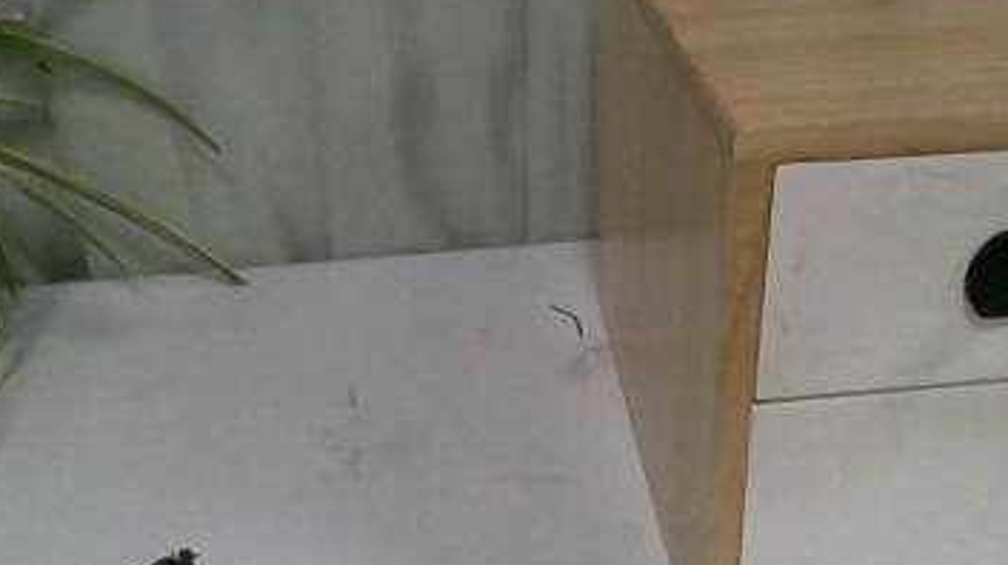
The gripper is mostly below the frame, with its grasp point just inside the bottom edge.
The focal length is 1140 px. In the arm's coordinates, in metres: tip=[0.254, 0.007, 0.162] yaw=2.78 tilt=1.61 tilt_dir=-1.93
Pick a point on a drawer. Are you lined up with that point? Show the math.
Drawer: pixel (860, 269)
Where the gripper would land, going straight down: below the picture
Gap right in the picture ≈ 0.089 m
Gap up in the picture ≈ 0.211 m
Picture right, in the arm's axes = (cos(yaw), sin(yaw)) = (cos(2.78), sin(2.78)) = (-0.935, 0.354)
Picture up, in the arm's axes = (-sin(yaw), cos(yaw)) = (-0.354, -0.935)
Move = gap right * picture right + gap up * picture up = 0.089 * (-0.935, 0.354) + 0.211 * (-0.354, -0.935) = (-0.158, -0.166) m
Target = tip + move = (0.254, 0.007) + (-0.158, -0.166) = (0.096, -0.159) m
Distance to move = sqrt((-0.158)^2 + (-0.166)^2) = 0.229 m
Lined up (within 0.02 m)? 0.229 >= 0.02, so no
